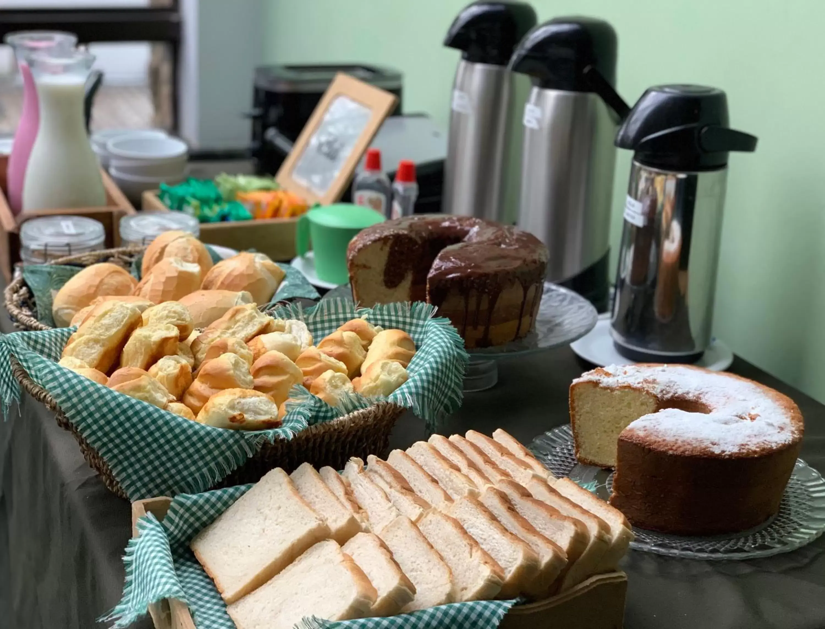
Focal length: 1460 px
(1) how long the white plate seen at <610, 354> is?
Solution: 0.20 meters
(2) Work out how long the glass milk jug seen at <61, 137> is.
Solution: 0.22 meters
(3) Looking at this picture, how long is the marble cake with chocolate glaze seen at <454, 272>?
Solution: 0.23 meters
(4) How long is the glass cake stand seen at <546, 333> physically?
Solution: 0.32 meters
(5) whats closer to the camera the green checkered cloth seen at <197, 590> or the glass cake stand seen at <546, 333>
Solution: The green checkered cloth
